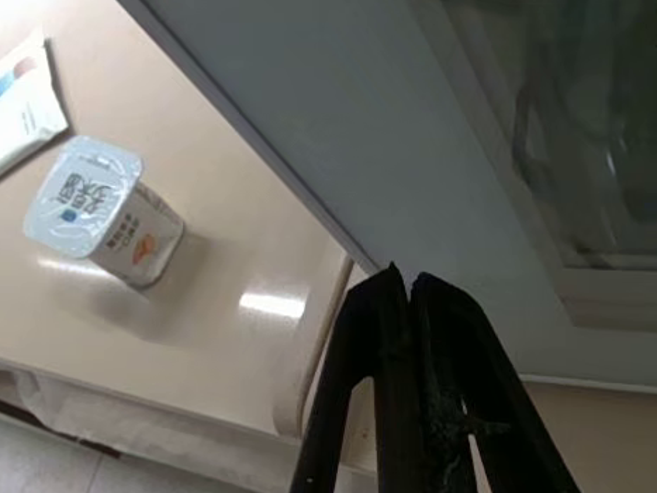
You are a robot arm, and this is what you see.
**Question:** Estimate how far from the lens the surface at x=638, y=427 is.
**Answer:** approx. 375 millimeters

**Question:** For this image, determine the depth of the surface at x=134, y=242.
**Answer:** approx. 496 millimeters

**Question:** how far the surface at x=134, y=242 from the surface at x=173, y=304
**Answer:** approx. 43 millimeters

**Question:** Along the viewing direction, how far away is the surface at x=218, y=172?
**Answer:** approx. 547 millimeters

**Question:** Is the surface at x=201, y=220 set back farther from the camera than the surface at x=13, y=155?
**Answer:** no

